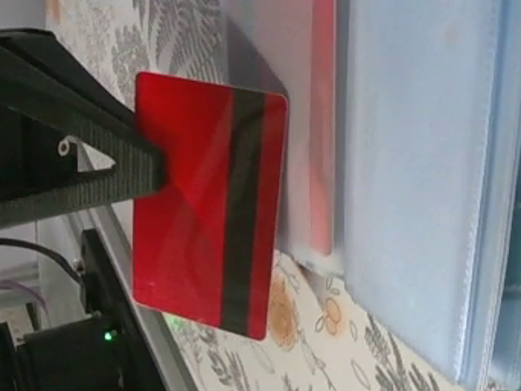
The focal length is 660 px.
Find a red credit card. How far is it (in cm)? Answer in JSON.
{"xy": [215, 125], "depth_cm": 20.5}
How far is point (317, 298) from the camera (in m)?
0.230
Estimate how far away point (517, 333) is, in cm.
13.6
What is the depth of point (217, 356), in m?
0.328
